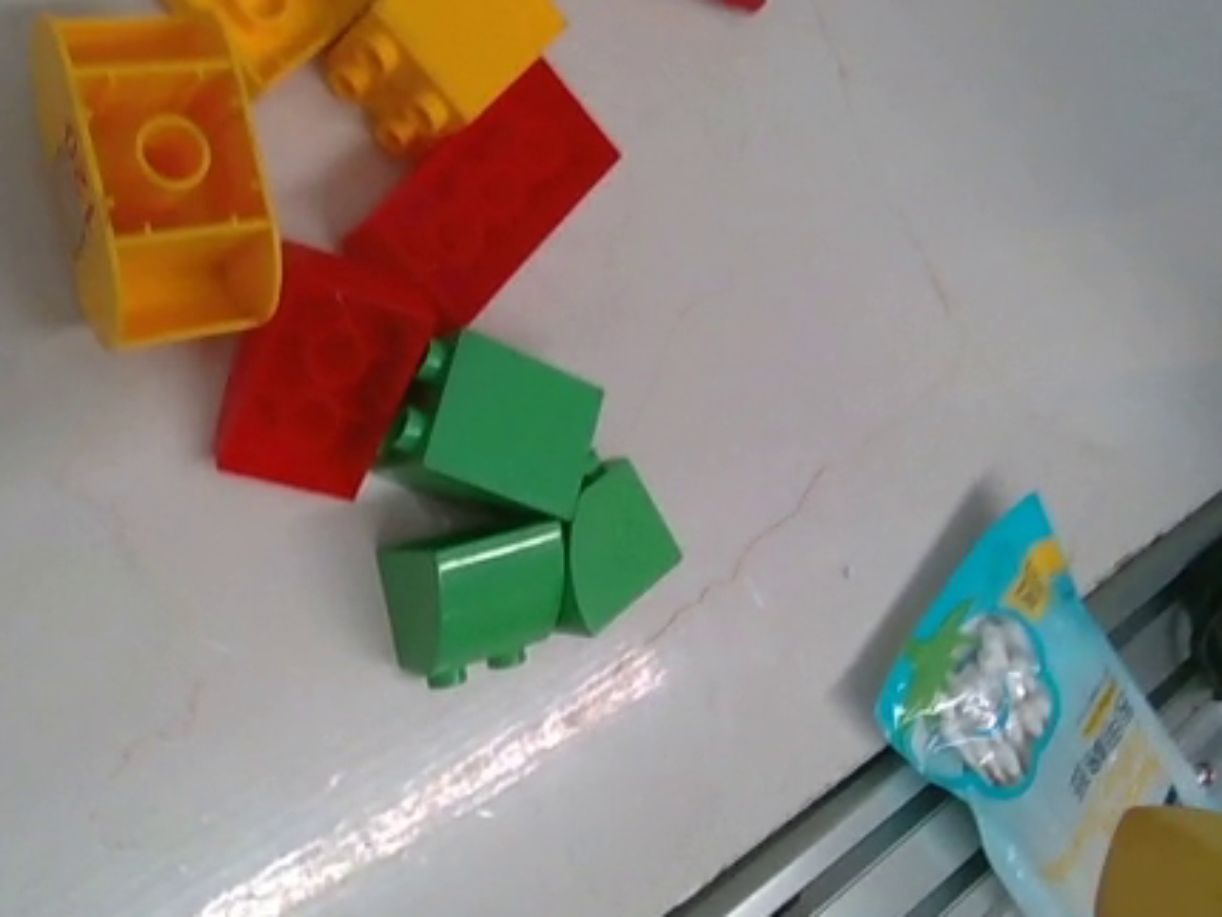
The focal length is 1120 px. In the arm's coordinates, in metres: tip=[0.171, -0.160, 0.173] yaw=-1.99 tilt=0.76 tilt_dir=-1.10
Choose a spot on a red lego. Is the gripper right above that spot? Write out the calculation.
Red lego: at (477, 206)
Going straight down, the gripper lands at: (147, 705)
Offset right in the image: about 0.066 m
Offset up in the image: about 0.109 m
Image right, in the arm's axes = (cos(yaw), sin(yaw)) = (cos(-1.99), sin(-1.99)) = (-0.407, -0.913)
Image up, in the arm's axes = (-sin(yaw), cos(yaw)) = (0.913, -0.407)
Move = offset right * image right + offset up * image up = 0.066 * (-0.407, -0.913) + 0.109 * (0.913, -0.407) = (0.073, -0.105) m
New position = tip + move = (0.171, -0.160) + (0.073, -0.105) = (0.244, -0.265) m
Length of the move = sqrt(0.073^2 + (-0.105)^2) = 0.128 m
Lined up (within 0.02 m)? 0.128 >= 0.02, so no
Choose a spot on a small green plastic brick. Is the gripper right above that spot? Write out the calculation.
Small green plastic brick: at (471, 599)
Going straight down, the gripper lands at: (147, 705)
Offset right in the image: about 0.062 m
Offset up in the image: about 0.021 m
Image right, in the arm's axes = (cos(yaw), sin(yaw)) = (cos(-1.99), sin(-1.99)) = (-0.407, -0.913)
Image up, in the arm's axes = (-sin(yaw), cos(yaw)) = (0.913, -0.407)
Move = offset right * image right + offset up * image up = 0.062 * (-0.407, -0.913) + 0.021 * (0.913, -0.407) = (-0.006, -0.065) m
New position = tip + move = (0.171, -0.160) + (-0.006, -0.065) = (0.165, -0.225) m
Length of the move = sqrt((-0.006)^2 + (-0.065)^2) = 0.065 m
Lined up (within 0.02 m)? 0.065 >= 0.02, so no
